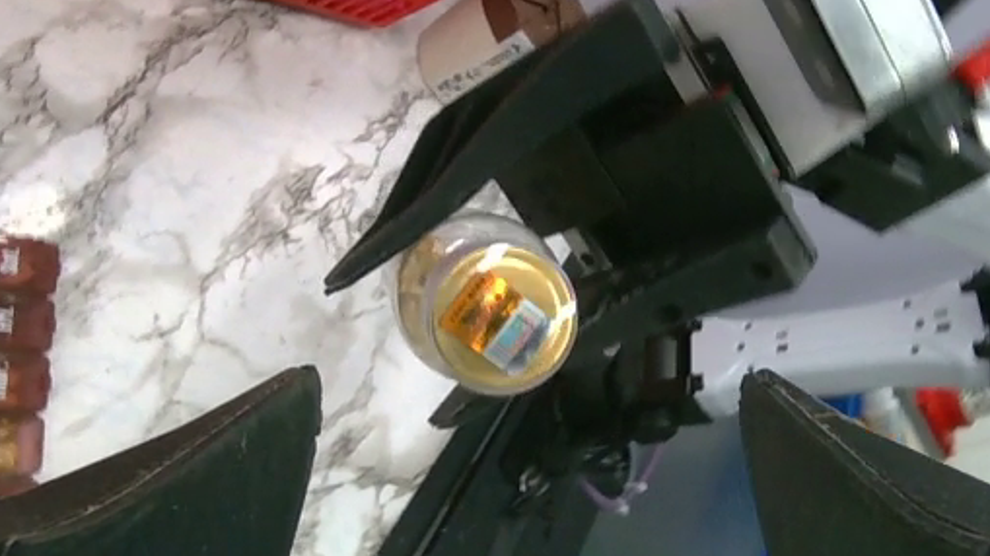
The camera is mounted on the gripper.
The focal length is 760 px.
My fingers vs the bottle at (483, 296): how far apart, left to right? left by 1.3 centimetres
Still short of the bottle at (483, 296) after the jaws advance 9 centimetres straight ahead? no
